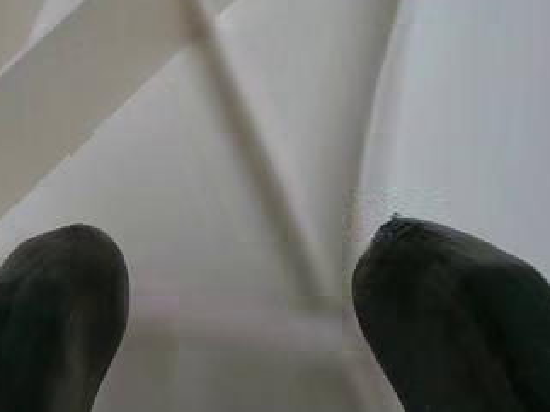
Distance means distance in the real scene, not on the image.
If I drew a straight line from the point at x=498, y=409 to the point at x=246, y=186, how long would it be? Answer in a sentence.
From the point at x=498, y=409 to the point at x=246, y=186 it is 9.6 cm.
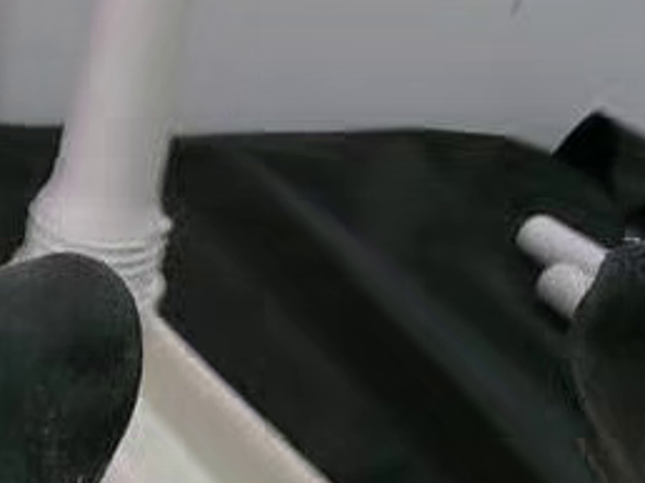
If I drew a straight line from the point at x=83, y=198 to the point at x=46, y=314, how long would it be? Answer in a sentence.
From the point at x=83, y=198 to the point at x=46, y=314 it is 26.8 cm.
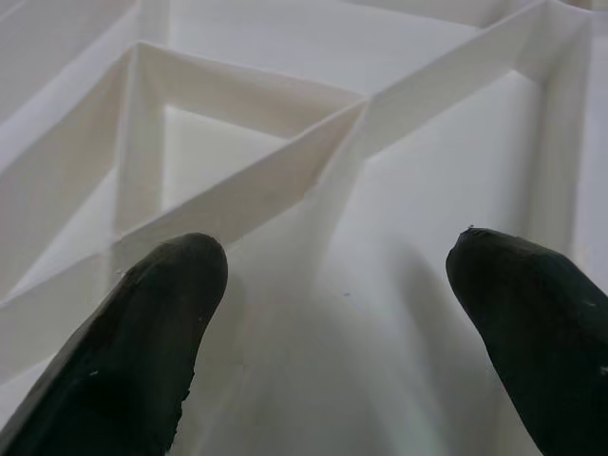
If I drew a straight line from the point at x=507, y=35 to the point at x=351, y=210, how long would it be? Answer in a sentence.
From the point at x=507, y=35 to the point at x=351, y=210 it is 10.5 cm.
